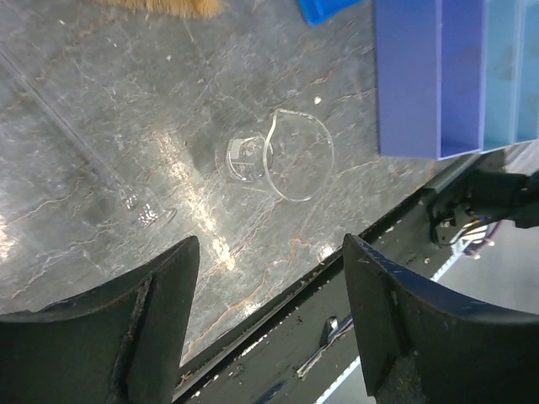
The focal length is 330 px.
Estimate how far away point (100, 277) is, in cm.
22.2
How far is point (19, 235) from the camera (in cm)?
19.4
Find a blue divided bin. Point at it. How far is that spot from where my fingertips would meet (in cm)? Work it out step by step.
Where the fingertips would meet: at (270, 244), depth ≈ 14.9 cm
Blue divided bin: at (429, 39), depth ≈ 28.2 cm
Forward = object depth - fingertip depth = 28.2 - 14.9 = 13.3 cm
Right of the fingertips ≈ 13.6 cm
Down from the fingertips ≈ -16.0 cm
Distance = sqrt(forward^2 + right^2 + down^2) = sqrt(13.3^2 + 13.6^2 + (-16.0)^2) = 24.9 cm
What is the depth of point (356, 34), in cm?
31.8
